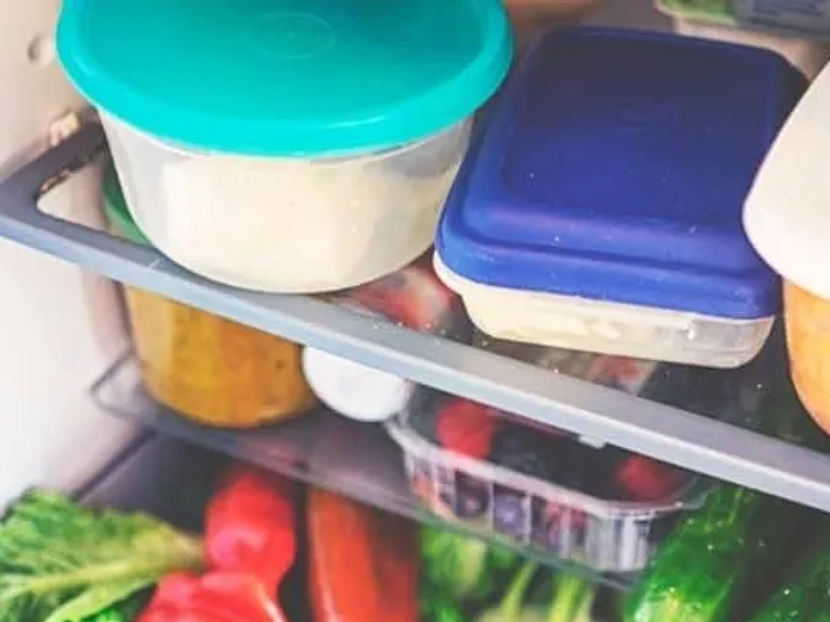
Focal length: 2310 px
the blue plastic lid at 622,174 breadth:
14.5 cm
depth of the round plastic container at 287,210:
85.9 cm
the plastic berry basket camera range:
100.4 cm
